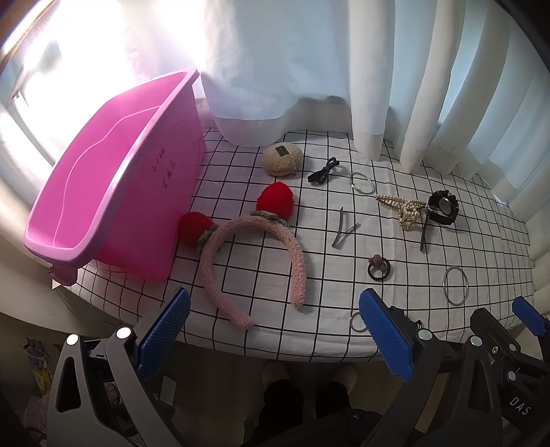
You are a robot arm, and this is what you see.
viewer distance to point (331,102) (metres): 0.373
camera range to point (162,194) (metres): 0.258
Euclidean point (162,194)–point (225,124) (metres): 0.222
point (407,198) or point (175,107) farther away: point (407,198)
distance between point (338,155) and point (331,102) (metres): 0.120
